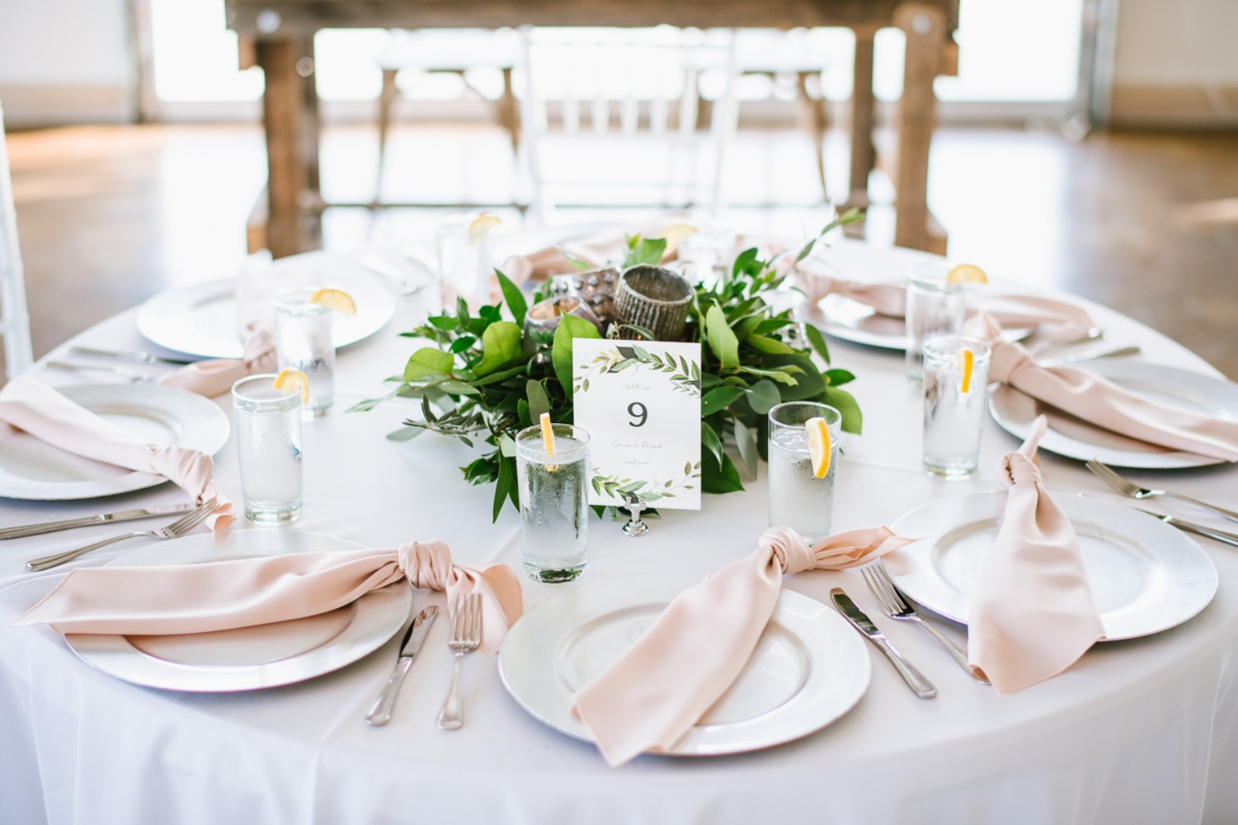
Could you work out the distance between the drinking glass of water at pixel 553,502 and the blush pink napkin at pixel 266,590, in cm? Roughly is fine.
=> About 26 centimeters
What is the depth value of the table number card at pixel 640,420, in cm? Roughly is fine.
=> About 179 centimeters
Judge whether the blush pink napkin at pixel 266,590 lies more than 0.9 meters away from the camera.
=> Yes
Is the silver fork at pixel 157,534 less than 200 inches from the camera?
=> Yes
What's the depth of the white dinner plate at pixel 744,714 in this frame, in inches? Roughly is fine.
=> About 58 inches
